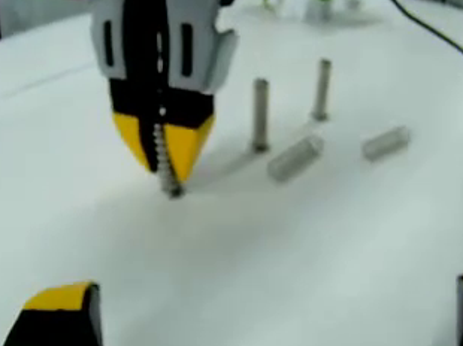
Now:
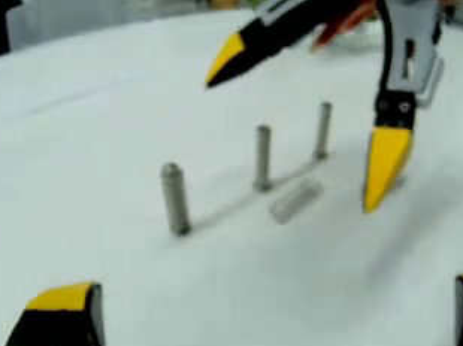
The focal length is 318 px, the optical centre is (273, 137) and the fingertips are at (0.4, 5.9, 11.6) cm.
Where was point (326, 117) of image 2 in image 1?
[325, 76]
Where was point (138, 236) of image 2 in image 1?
[131, 203]
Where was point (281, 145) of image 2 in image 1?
[279, 103]
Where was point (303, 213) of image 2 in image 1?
[303, 172]
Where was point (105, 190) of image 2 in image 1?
[96, 159]
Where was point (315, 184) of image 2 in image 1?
[316, 143]
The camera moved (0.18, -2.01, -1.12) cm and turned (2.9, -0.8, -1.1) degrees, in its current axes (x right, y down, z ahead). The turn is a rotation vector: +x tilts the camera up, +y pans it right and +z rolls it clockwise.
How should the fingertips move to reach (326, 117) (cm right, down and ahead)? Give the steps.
In image 1: (325, 76)
Lens distortion: small
Without the rotation = (325, 76) rotated by (-2.9, 0.8, 1.1) degrees = (330, 93)
Parallax in y = 93 - 117 = -24 px
Pixels from centre = 93 - 137 = -44 px
Depth = (focal length * move down - pixels from centre * move ahead) / parallax = (318 * (-2.01) - (-44) * (-1.12)) / (-24) = (-639.18 - 49.28) / (-24) = -688.46 / (-24) = 28.7 cm
Right of the camera = (x - centre x) * depth / focal length = (326 - 273) * 28.7 / 318 = 4.8 cm
Down from the camera = (y - centre y) * depth / focal length = (117 - 137) * 28.7 / 318 = -1.8 cm
Offset = (right, down, depth) - fingertips = (4.8, -1.8, 28.7) - (0.4, 5.9, 11.6) = (4.4, -7.7, 17.1) cm
Between the fingers? no
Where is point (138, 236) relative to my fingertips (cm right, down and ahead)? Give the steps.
In image 1: (131, 203)
Lens distortion: too large to triangulate
Depth ~ 21.3 cm
Right of the camera ~ -10.1 cm
Down from the camera ~ 7.4 cm
Offset = (right, down, depth) - fingertips = (-10.1, 7.4, 21.3) - (0.4, 5.9, 11.6) = (-10.5, 1.5, 9.7) cm
Between the fingers? no
